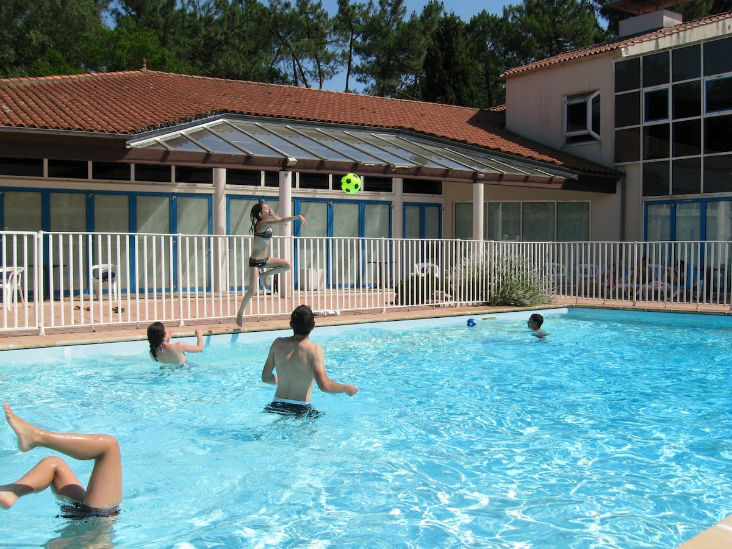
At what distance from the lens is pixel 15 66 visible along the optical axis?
2636 centimetres

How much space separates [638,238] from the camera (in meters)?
17.9

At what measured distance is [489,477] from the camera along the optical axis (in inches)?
190

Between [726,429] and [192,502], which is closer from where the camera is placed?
[192,502]

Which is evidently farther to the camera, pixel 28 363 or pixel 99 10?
pixel 99 10

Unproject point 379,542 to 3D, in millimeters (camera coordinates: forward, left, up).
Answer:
(3816, -79, -1538)

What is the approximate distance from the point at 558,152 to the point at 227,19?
67.7 ft

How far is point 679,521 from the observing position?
412 cm

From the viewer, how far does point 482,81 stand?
3591cm

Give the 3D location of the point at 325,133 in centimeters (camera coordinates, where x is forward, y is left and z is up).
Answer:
(1595, 97, 337)

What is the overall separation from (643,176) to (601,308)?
231 inches

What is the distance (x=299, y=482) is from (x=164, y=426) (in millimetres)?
1878

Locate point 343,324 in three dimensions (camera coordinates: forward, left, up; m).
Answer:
(10.80, 0.37, -0.82)

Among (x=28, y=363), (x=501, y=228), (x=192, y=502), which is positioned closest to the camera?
(x=192, y=502)

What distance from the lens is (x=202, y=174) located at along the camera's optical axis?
15.9m

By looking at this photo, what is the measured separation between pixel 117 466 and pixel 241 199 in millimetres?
13250

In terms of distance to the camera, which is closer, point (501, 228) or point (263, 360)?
point (263, 360)

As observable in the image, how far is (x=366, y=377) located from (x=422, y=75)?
1169 inches

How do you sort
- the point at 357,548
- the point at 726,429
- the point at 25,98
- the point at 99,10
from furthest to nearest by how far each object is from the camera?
the point at 99,10 → the point at 25,98 → the point at 726,429 → the point at 357,548

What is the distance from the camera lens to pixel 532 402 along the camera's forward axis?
695 centimetres

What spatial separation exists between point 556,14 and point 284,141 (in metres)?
24.5

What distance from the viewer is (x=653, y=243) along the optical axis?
1394cm

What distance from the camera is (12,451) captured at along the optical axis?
210 inches
